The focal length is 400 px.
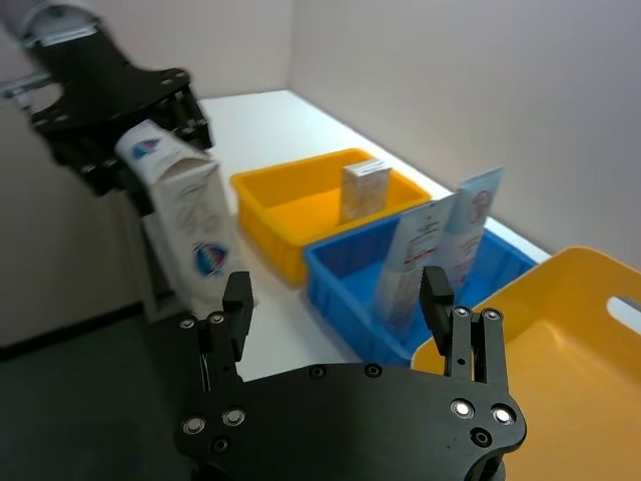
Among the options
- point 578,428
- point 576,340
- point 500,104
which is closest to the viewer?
point 578,428

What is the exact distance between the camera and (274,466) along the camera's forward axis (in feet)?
0.323

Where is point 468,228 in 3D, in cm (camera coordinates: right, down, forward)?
(14.9, -1.0, 40.2)

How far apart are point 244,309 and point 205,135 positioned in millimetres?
121

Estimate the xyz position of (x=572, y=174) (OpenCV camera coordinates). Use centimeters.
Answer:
(34.1, -8.7, 53.1)

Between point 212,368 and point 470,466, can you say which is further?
point 212,368

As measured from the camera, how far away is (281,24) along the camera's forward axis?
1.012 metres

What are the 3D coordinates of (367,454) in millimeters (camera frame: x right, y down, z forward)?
(11, 55, 99)

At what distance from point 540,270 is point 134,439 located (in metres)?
1.025

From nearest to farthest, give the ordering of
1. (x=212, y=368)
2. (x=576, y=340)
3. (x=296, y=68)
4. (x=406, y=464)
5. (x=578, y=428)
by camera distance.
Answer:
(x=406, y=464) < (x=212, y=368) < (x=578, y=428) < (x=576, y=340) < (x=296, y=68)

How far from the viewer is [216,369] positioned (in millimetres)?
138

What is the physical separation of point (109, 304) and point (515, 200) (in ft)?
3.866

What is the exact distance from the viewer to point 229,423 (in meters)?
0.108

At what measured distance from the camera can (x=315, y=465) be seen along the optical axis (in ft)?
0.322

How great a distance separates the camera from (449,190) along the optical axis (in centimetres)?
73.1

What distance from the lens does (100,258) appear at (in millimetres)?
1118

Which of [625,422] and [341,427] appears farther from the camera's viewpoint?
[625,422]

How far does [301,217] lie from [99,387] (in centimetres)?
85.4

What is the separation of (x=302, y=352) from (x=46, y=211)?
0.861 metres

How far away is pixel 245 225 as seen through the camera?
586 mm

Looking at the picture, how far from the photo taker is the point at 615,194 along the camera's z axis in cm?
49.5

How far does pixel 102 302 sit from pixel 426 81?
1116 mm

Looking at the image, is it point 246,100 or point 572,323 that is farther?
point 246,100
